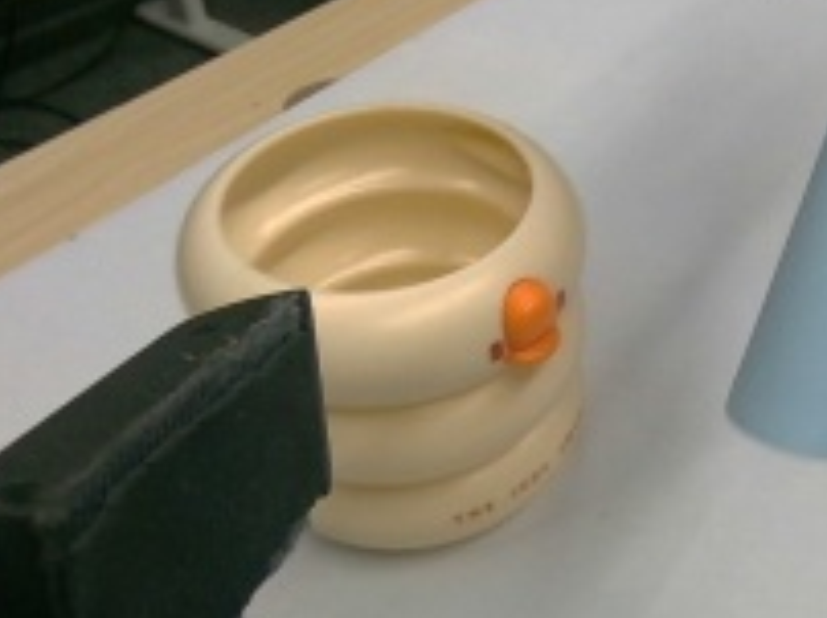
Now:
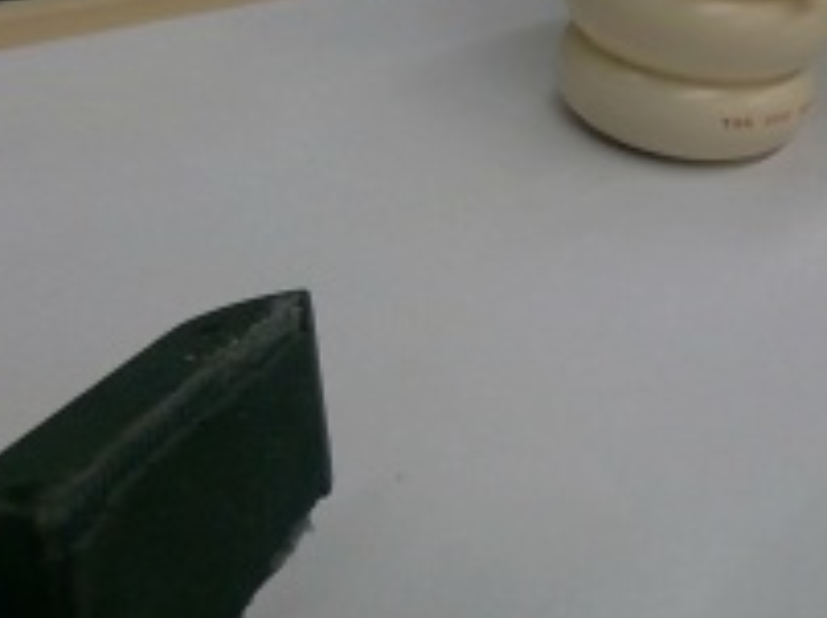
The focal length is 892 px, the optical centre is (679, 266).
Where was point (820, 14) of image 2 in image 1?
[557, 357]
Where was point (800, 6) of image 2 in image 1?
[520, 373]
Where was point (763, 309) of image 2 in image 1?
out of view
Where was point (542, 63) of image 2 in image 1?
hidden
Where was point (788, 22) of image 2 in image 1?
[508, 402]
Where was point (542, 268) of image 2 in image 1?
out of view
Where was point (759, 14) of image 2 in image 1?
[464, 410]
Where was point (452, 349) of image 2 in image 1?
out of view
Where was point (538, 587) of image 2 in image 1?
out of view
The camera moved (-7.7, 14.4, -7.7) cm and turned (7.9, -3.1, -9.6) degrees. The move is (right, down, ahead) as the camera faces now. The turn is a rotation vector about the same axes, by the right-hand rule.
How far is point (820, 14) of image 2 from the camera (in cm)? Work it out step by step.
In image 1: (557, 357)
Lens distortion: small
Without the rotation = (557, 357) rotated by (-7.9, 3.1, 9.6) degrees = (579, 464)
Parallax in y = 464 - 14 = 450 px
Pixels from centre = 464 - 266 = 198 px
Depth = (focal length * move down - pixels from centre * move ahead) / parallax = (892 * 14.4 - 198 * (-7.7)) / 450 = (12844.8 - (-1524.6)) / 450 = 14369.4 / 450 = 31.9 cm
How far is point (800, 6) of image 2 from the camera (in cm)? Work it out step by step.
In image 1: (520, 373)
Lens distortion: small
Without the rotation = (520, 373) rotated by (-7.9, 3.1, 9.6) degrees = (540, 474)
Parallax in y = 474 - 6 = 468 px
Pixels from centre = 474 - 266 = 208 px
Depth = (focal length * move down - pixels from centre * move ahead) / parallax = (892 * 14.4 - 208 * (-7.7)) / 468 = (12844.8 - (-1601.6)) / 468 = 14446.4 / 468 = 30.9 cm
